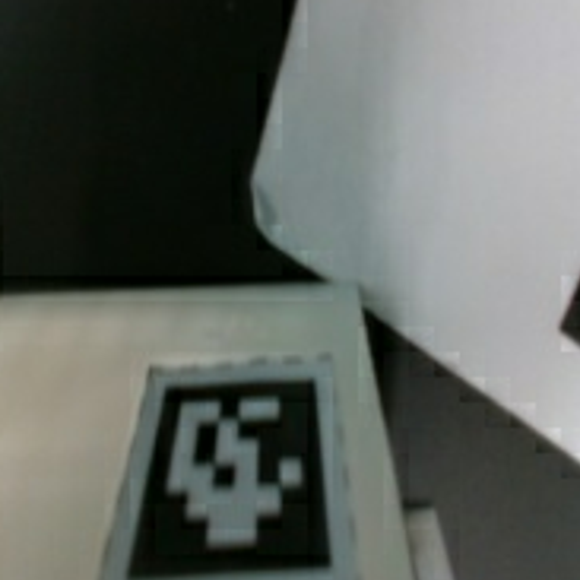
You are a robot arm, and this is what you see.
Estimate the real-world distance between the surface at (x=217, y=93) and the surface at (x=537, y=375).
Best guess: 5.9cm.
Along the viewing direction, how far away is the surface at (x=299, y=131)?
It's roughly 7.4cm from the lens.
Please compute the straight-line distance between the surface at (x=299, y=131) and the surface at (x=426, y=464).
About 4.2cm, straight-line.
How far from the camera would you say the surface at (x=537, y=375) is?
Approximately 8.6cm.
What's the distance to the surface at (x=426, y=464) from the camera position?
Maybe 9.0cm.
